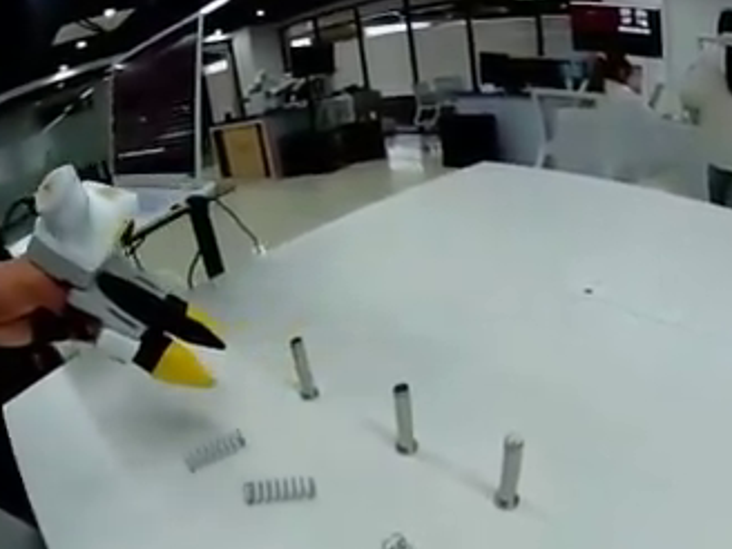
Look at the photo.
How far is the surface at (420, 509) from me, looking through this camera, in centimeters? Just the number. 27.5
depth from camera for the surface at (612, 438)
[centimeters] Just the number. 30.5
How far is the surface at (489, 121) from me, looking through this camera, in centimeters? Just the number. 444.9
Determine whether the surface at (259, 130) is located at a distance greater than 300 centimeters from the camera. Yes
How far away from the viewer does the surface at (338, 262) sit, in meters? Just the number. 0.679
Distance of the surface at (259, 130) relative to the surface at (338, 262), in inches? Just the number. 184.7
